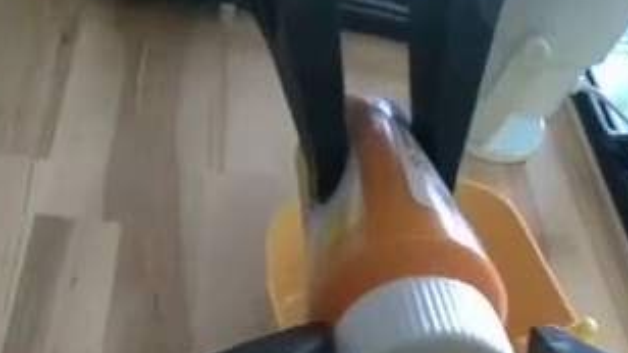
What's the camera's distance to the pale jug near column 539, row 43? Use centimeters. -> 41.0 cm
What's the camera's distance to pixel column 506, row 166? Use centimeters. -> 50.1 cm
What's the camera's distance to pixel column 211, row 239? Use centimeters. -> 39.0 cm
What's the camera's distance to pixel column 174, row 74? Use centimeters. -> 47.1 cm
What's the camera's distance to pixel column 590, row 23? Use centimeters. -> 40.5 cm
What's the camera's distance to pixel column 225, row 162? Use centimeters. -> 43.1 cm
